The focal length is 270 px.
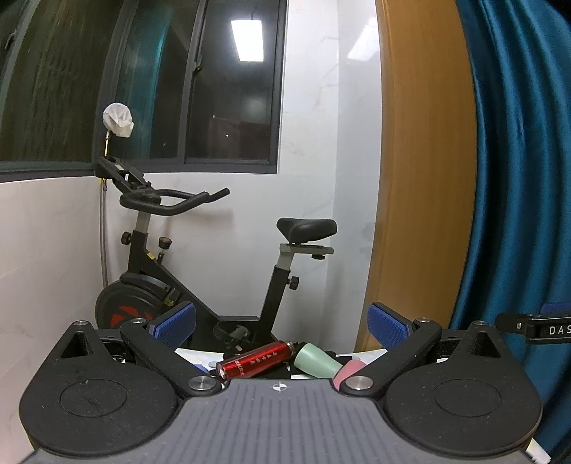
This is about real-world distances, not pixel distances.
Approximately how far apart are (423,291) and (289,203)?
737 mm

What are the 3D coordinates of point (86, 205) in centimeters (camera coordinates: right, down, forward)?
(-95.2, -16.6, 101.5)

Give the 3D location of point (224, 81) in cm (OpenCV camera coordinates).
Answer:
(-30.6, -82.0, 117.2)

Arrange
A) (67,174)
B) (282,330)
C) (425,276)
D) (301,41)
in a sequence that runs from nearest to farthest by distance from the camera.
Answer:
1. (425,276)
2. (67,174)
3. (301,41)
4. (282,330)

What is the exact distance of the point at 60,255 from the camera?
0.830 m

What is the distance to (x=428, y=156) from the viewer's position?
609 millimetres

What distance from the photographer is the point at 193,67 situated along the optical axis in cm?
113.3

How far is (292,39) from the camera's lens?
1.046 metres

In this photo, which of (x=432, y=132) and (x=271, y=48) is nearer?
(x=432, y=132)

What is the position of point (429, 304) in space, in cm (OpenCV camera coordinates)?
(44.0, 19.6, 70.5)

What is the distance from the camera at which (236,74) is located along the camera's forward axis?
3.821 ft

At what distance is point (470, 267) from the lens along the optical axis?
680 millimetres

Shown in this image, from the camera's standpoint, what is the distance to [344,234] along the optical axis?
1.038m

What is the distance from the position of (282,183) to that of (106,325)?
1064 mm

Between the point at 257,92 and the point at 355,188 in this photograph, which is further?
the point at 257,92

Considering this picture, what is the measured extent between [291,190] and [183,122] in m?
0.669

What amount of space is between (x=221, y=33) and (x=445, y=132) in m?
1.249

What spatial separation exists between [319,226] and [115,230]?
104.4 centimetres

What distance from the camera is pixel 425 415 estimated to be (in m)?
0.043

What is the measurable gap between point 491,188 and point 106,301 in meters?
1.512

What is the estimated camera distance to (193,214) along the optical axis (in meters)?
1.216

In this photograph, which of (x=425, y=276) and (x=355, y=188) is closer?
(x=425, y=276)

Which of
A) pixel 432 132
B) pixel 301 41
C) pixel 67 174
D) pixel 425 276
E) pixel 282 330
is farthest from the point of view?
pixel 282 330
